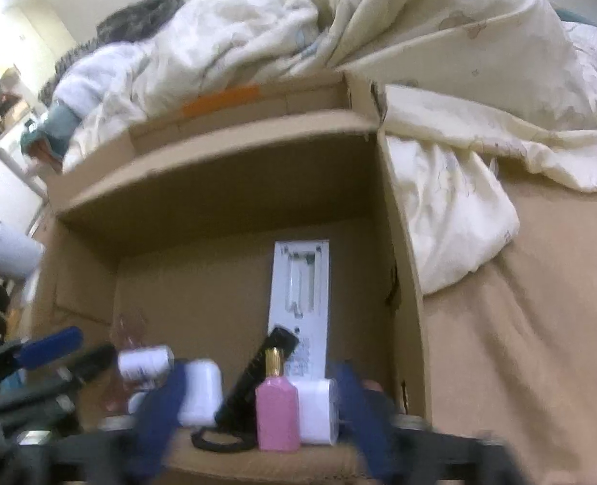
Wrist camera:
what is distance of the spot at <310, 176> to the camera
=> Roughly 0.207 m.
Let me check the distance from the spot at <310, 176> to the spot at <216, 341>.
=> Roughly 0.151 m.
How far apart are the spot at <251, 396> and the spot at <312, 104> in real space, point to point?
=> Roughly 0.304 m.
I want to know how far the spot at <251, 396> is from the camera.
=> Roughly 0.177 m.
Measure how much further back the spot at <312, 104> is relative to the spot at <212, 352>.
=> Roughly 0.094 m.
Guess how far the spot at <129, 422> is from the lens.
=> Roughly 0.063 m.
